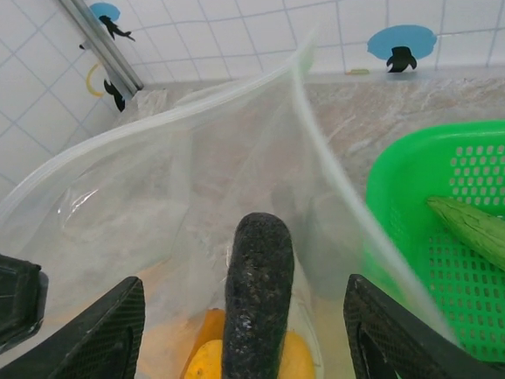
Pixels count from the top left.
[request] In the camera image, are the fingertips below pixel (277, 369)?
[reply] no
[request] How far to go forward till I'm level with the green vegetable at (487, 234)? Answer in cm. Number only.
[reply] 16.4
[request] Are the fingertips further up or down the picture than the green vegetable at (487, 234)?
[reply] down
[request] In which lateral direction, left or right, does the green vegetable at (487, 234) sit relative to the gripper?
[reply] right
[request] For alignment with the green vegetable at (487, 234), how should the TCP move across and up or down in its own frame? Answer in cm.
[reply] right by 20.6 and down by 10.0
